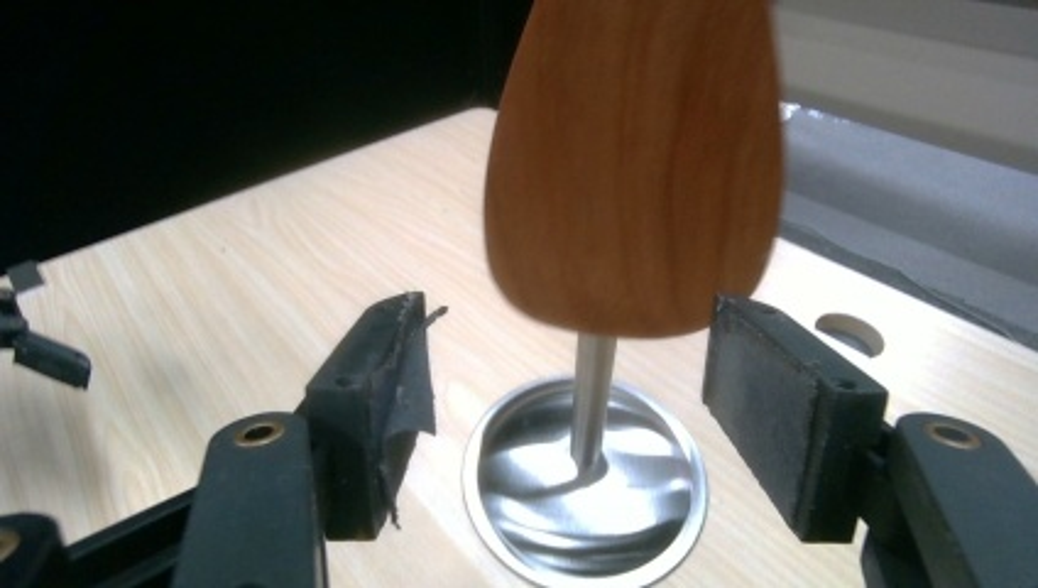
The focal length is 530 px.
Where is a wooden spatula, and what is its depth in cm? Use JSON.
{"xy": [635, 170], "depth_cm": 13.6}
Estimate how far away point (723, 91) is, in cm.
12.2
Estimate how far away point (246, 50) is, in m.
0.926
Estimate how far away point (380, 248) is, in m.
0.501
